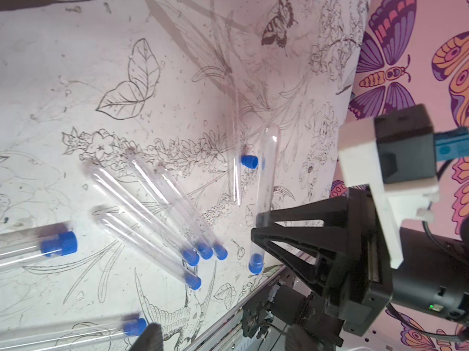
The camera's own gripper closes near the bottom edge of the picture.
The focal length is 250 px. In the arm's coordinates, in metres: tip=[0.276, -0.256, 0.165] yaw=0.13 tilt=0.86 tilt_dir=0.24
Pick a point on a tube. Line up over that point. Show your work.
Tube: at (111, 223)
Going straight down, the gripper lands at: (70, 215)
Gap right in the picture ≈ 0.027 m
Gap up in the picture ≈ -0.016 m
Picture right, in the arm's axes = (cos(yaw), sin(yaw)) = (cos(0.13), sin(0.13)) = (0.992, 0.130)
Picture up, in the arm's axes = (-sin(yaw), cos(yaw)) = (-0.130, 0.992)
Move = gap right · picture right + gap up · picture up = 0.027 · (0.992, 0.130) + (-0.016) · (-0.130, 0.992) = (0.029, -0.012) m
New position = tip + move = (0.276, -0.256) + (0.029, -0.012) = (0.305, -0.268) m
Distance to move = √(0.029² + (-0.012)²) = 0.031 m
Lined up before the move (within 0.02 m)? 0.031 ≥ 0.02, so no
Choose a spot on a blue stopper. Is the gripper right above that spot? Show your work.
Blue stopper: at (249, 160)
Going straight down, the gripper lands at: (70, 215)
Gap right in the picture ≈ 0.206 m
Gap up in the picture ≈ 0.003 m
Picture right, in the arm's axes = (cos(yaw), sin(yaw)) = (cos(0.13), sin(0.13)) = (0.992, 0.130)
Picture up, in the arm's axes = (-sin(yaw), cos(yaw)) = (-0.130, 0.992)
Move = gap right · picture right + gap up · picture up = 0.206 · (0.992, 0.130) + 0.003 · (-0.130, 0.992) = (0.204, 0.030) m
New position = tip + move = (0.276, -0.256) + (0.204, 0.030) = (0.480, -0.226) m
Distance to move = √(0.204² + 0.030²) = 0.206 m
Lined up (within 0.02 m)? 0.206 ≥ 0.02, so no
